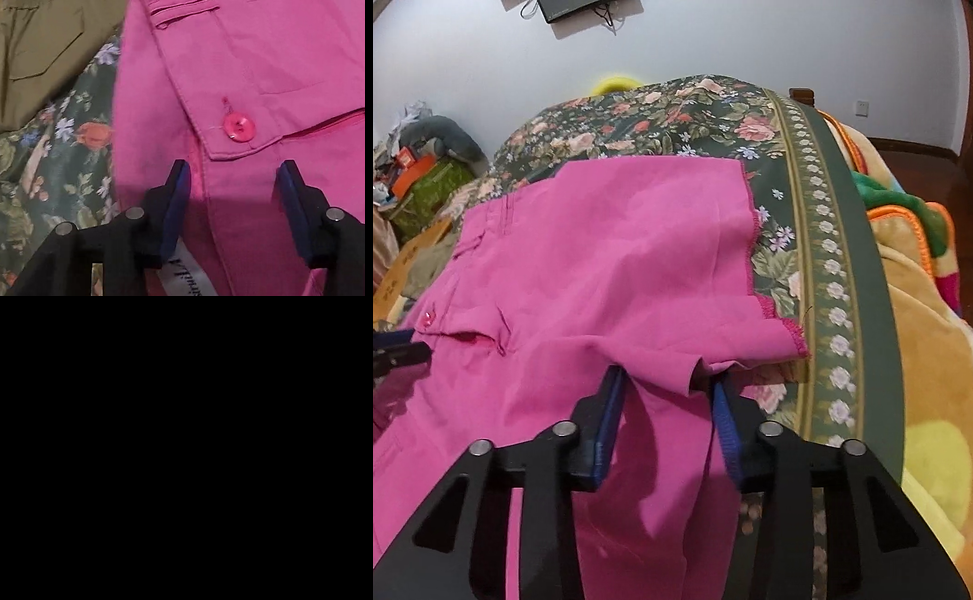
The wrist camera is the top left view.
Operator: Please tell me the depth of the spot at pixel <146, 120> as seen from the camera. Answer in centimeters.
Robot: Estimated at 12.3 centimeters.
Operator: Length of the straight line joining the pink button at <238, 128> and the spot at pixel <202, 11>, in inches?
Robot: It's about 3.4 inches.
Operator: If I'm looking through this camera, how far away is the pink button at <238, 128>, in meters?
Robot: It's 0.119 meters away.
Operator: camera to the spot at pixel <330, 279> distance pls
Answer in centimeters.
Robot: The camera is 5.2 centimeters from the spot at pixel <330, 279>.
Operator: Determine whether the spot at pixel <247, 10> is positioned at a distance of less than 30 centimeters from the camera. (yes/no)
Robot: Yes
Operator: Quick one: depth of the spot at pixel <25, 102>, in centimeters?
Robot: It's about 22.8 centimeters away.
